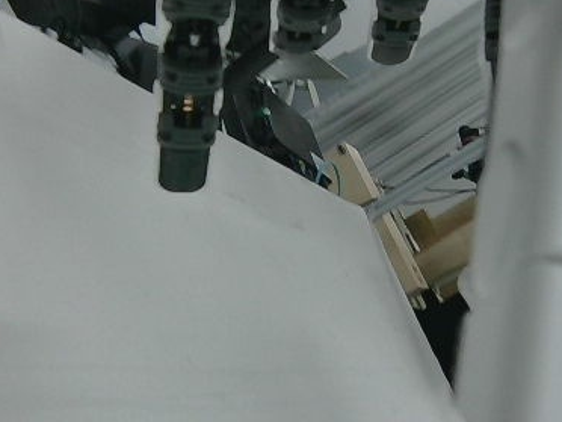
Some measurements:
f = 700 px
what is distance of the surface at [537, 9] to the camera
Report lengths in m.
~0.079 m.
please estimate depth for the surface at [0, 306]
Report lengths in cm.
~50.8 cm.
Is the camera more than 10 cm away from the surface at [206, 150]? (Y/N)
Y.
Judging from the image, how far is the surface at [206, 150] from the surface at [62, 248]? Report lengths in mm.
~410 mm.
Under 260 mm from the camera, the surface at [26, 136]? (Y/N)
N.
